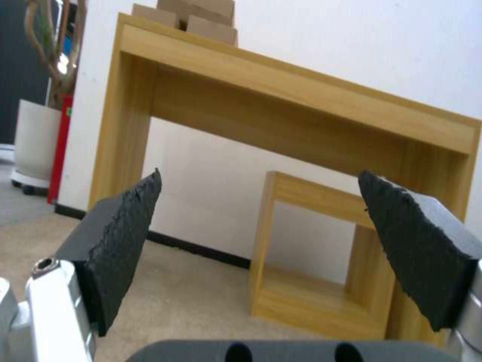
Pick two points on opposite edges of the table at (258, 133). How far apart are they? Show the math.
True size ≈ 136.8 cm
Edge pixels: (103, 109), (473, 168)
Apparent size = √((473 − 103)² + (168 − 109)²) = 375 px
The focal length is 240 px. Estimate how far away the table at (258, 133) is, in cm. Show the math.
Depth = focal length × true size ÷ apparent size = 240 × 136.8 ÷ 375 = 87.6 cm
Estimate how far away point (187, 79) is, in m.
1.235
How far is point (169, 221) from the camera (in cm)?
154.1
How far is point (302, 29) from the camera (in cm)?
151.9
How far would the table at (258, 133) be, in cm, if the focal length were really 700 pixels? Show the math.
Depth = focal length × true size ÷ apparent size = 700 × 136.8 ÷ 375 = 255.4 cm
